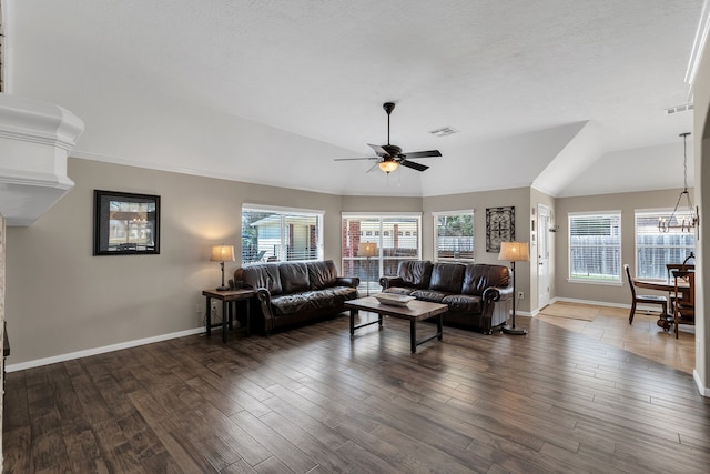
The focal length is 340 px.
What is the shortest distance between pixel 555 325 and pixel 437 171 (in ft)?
11.5

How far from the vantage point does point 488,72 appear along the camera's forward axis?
3.40 m

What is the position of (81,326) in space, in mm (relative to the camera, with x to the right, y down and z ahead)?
(-3326, 1093, 4125)

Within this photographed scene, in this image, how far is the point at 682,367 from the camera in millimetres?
3717

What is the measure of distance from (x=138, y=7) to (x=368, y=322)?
4.82 metres

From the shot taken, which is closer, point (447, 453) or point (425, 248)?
point (447, 453)

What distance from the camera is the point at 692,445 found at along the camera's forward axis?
2.38 metres

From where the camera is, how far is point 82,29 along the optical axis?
2717mm

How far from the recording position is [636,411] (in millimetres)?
2824

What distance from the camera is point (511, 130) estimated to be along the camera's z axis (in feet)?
16.7

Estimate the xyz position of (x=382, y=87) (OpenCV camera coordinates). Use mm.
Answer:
(295, -1625, 3680)

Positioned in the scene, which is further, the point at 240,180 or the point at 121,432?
the point at 240,180

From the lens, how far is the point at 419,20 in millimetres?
2600

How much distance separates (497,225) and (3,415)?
22.8 ft

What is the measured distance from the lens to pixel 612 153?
6.45 meters

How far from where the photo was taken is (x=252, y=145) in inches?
203

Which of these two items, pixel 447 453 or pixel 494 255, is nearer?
pixel 447 453

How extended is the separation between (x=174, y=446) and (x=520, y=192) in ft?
20.3

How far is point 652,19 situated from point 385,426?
3761 mm

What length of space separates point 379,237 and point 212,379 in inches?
192

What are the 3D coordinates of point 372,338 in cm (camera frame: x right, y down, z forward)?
(25, 144, 485)

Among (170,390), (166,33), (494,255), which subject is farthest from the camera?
(494,255)

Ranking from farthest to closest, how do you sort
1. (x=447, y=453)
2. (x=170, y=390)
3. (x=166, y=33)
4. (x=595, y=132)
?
(x=595, y=132) → (x=170, y=390) → (x=166, y=33) → (x=447, y=453)
